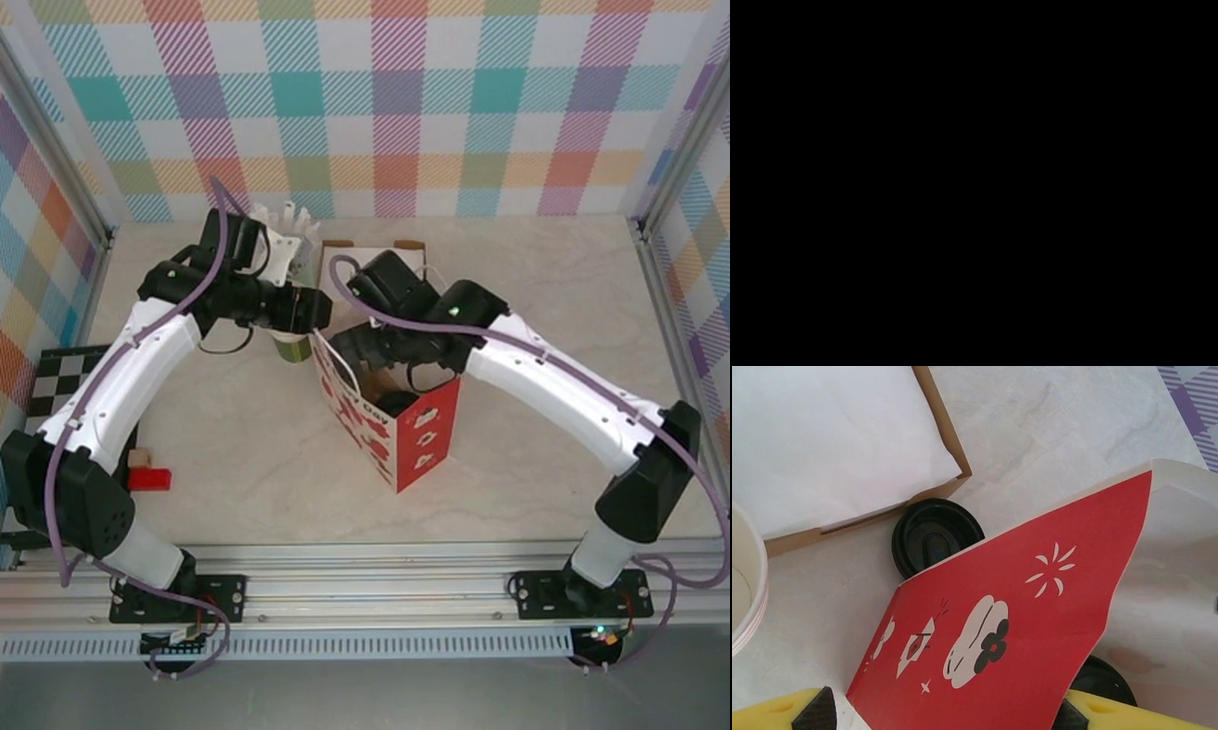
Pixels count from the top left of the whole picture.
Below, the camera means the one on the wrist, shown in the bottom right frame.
Q: how far forward along the approach axis is the red paper bag at (999, 654) relative to the finger tips
A: 2.6 cm.
Q: If you want to line up with the red paper bag at (999, 654), is it a left or a right move?
A: Right.
